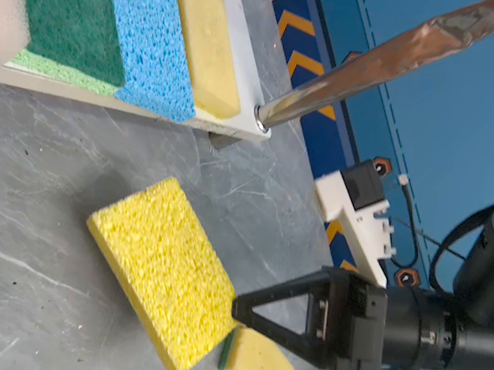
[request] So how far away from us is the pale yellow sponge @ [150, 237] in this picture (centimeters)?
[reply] 30 cm from the camera.
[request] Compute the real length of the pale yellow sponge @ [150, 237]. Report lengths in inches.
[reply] I'd say 5 in.
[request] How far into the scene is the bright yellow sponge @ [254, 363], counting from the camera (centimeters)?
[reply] About 44 cm.
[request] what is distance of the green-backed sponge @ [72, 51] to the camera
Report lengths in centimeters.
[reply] Roughly 23 cm from the viewpoint.
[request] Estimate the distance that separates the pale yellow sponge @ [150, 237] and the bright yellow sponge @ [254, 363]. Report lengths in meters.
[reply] Around 0.20 m, point to point.
